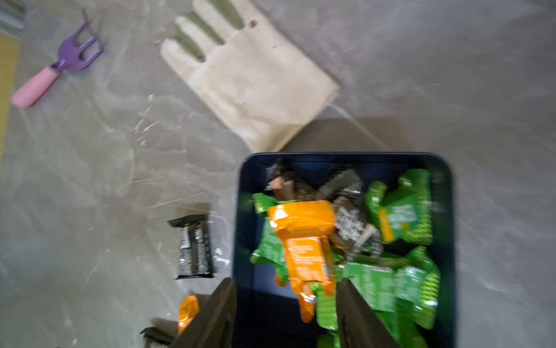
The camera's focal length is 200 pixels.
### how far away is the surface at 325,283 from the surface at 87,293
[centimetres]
37.8

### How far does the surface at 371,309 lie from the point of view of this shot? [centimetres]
6.3

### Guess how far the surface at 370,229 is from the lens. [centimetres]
16.8

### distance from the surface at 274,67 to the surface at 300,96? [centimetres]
5.2

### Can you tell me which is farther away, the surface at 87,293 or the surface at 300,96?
surface at 87,293

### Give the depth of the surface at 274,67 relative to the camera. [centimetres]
25.9

